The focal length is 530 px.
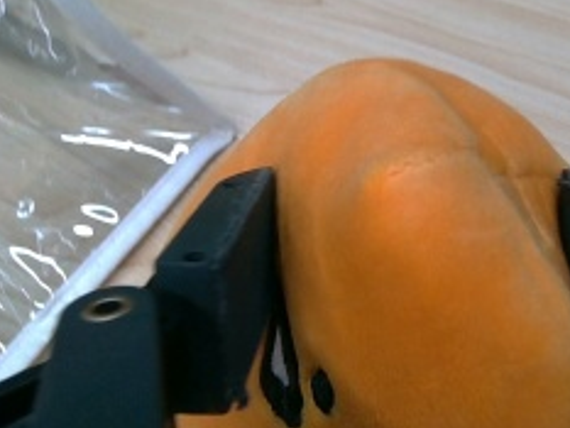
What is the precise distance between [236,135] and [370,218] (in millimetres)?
179

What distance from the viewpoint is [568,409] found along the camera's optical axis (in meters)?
0.07

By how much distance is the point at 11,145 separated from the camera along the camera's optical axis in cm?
28.3

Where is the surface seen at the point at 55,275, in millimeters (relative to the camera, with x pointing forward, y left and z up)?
(241, 94, -25)

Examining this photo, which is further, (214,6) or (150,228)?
(214,6)

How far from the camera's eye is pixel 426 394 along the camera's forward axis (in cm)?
7.7

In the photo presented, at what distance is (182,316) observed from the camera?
2.95 inches

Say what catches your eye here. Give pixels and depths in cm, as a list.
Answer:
- orange plush toy [431,292]: 7.9 cm

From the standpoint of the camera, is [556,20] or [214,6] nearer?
[556,20]

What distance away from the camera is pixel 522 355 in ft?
0.24

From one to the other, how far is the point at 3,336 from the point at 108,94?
12.4cm

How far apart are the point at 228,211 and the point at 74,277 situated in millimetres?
160

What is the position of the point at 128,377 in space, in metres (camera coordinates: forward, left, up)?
(0.060, 0.016, -0.017)

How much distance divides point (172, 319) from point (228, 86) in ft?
0.69

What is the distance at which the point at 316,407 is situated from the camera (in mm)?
89

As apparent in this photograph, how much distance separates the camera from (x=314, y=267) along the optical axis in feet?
0.30

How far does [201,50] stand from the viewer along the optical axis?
0.945 ft

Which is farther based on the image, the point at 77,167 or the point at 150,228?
the point at 77,167
